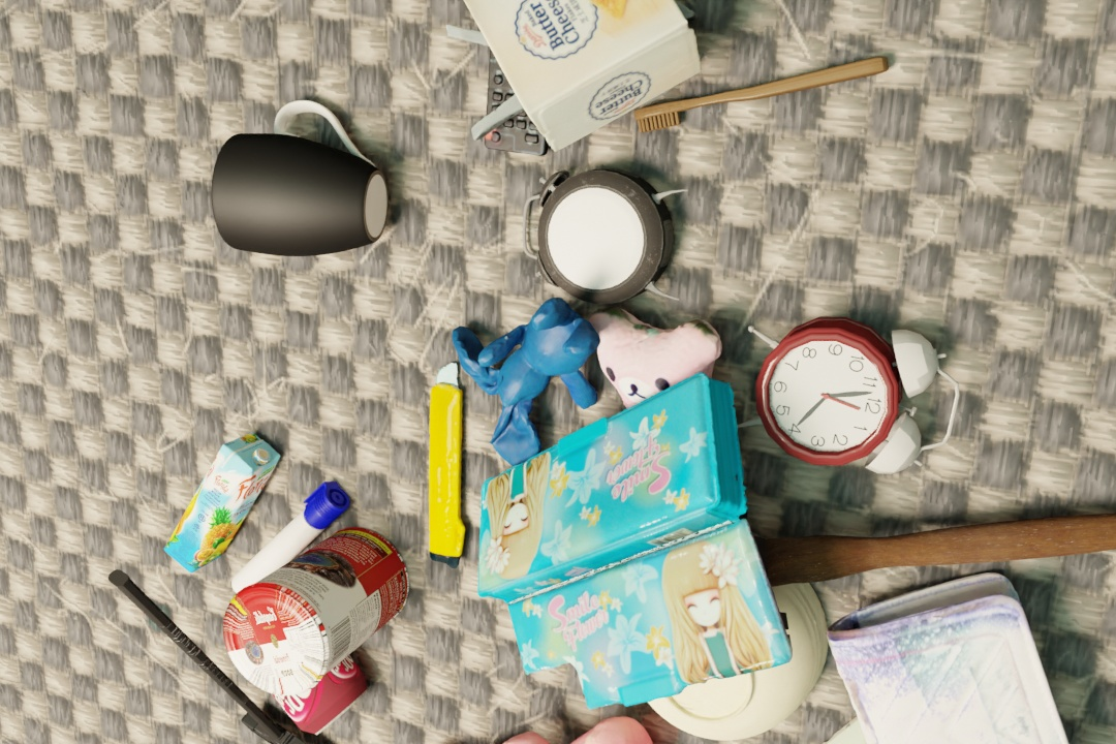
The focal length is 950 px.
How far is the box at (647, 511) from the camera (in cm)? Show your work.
Edges: (590, 424), (651, 699)
True span parallel to the image plane ~ 18.5 cm
Span in pixels = sqrt((651 - 590)**2 + (699 - 424)**2) = 282 px
Depth = focal length * true span / span in pixels = 950 * 18.5 / 282 = 62.3 cm
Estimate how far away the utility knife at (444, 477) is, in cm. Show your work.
Edges: (447, 363), (446, 562)
True span parallel to the image plane ~ 15.4 cm
Span in pixels = sqrt((447 - 446)**2 + (562 - 363)**2) = 199 px
Depth = focal length * true span / span in pixels = 950 * 15.4 / 199 = 73.5 cm
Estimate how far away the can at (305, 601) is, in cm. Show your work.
Edges: (240, 674), (388, 540)
True span parallel to the image plane ~ 15.3 cm
Span in pixels = sqrt((388 - 240)**2 + (674 - 540)**2) = 200 px
Depth = focal length * true span / span in pixels = 950 * 15.3 / 200 = 72.7 cm
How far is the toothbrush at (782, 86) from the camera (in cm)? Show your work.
Edges: (636, 121), (889, 59)
True span parallel to the image plane ~ 16.8 cm
Span in pixels = sqrt((889 - 636)**2 + (121 - 59)**2) = 260 px
Depth = focal length * true span / span in pixels = 950 * 16.8 / 260 = 61.4 cm
